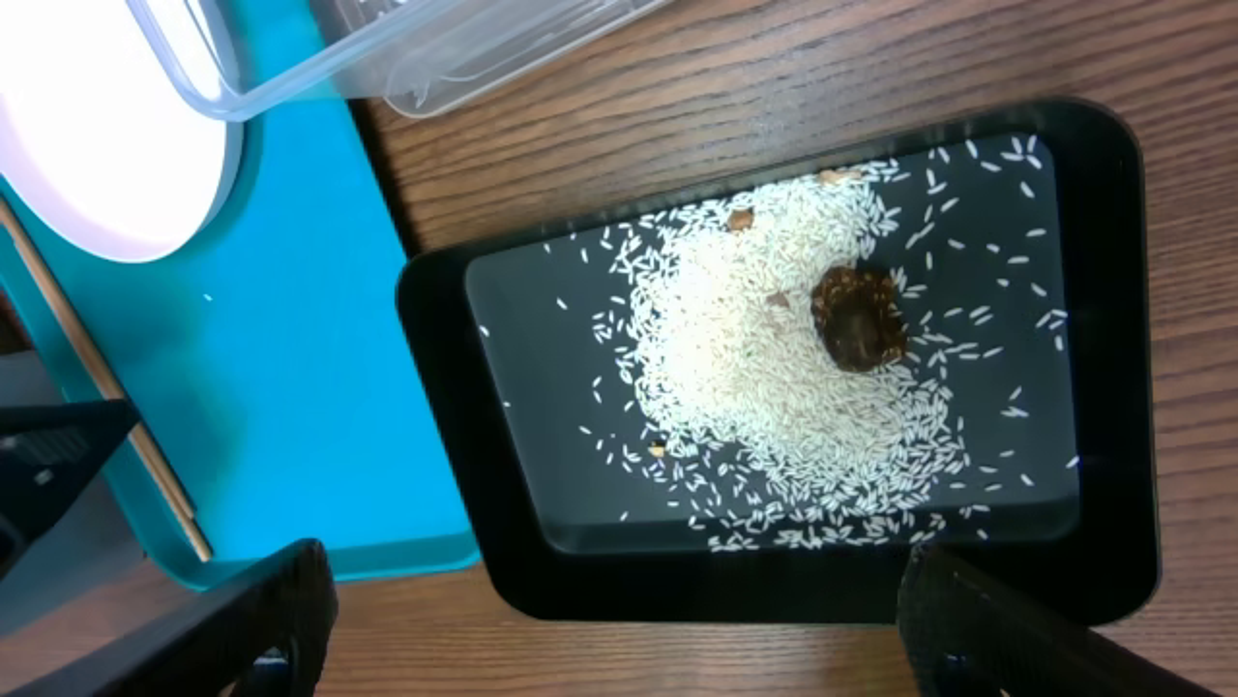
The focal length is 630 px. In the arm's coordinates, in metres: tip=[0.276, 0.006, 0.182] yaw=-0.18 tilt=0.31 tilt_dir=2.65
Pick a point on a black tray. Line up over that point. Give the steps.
Black tray: at (583, 568)
Going straight down, the gripper lands at: (746, 289)
Offset right in the picture: about -0.073 m
Offset up in the picture: about -0.158 m
Picture right, in the arm's axes = (cos(yaw), sin(yaw)) = (cos(-0.18), sin(-0.18)) = (0.984, -0.179)
Picture up, in the arm's axes = (-sin(yaw), cos(yaw)) = (0.179, 0.984)
Move = offset right * picture right + offset up * picture up = -0.073 * (0.984, -0.179) + (-0.158) * (0.179, 0.984) = (-0.100, -0.142) m
Goal = tip + move = (0.276, 0.006) + (-0.100, -0.142) = (0.176, -0.136) m
Length of the move = sqrt((-0.100)^2 + (-0.142)^2) = 0.174 m
Lined up before the move (within 0.02 m)? 0.174 >= 0.02, so no
